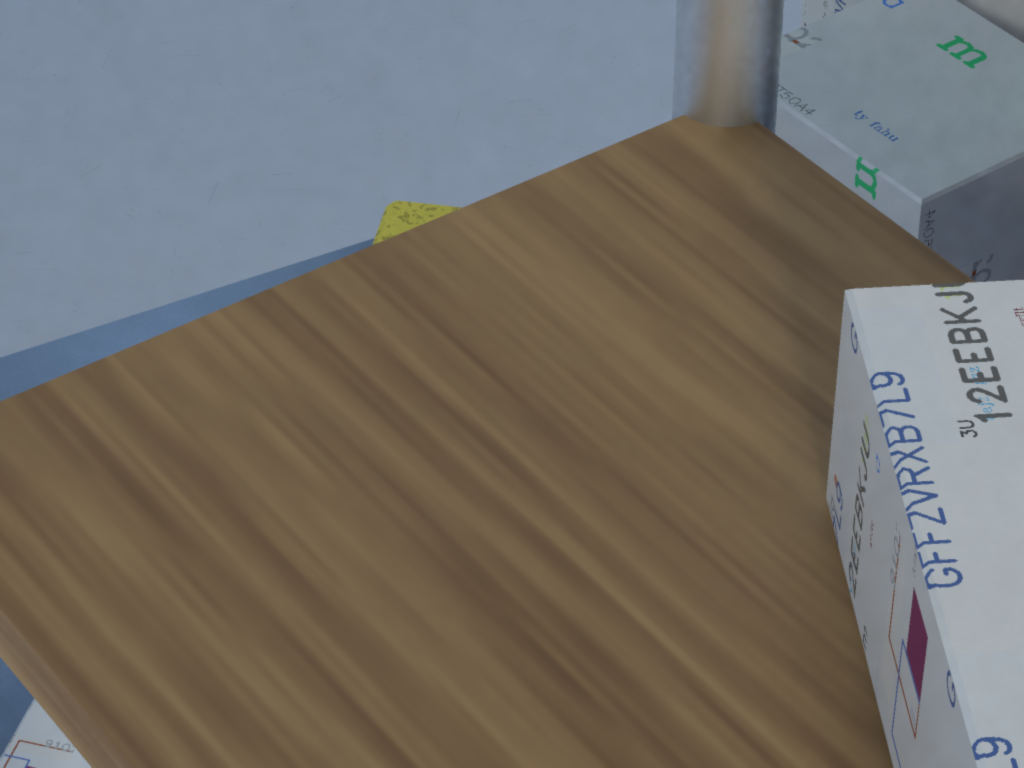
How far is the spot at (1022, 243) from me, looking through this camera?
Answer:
28.2 in
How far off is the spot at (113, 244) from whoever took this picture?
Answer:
93.4 in
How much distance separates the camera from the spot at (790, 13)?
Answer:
103.5 in
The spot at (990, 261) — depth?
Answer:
28.1 in
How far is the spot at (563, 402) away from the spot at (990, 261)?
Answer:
11.8 in
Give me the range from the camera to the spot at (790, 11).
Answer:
103.6 in
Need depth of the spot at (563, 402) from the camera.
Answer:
17.0 in
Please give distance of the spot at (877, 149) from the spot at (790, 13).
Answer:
76.9 in
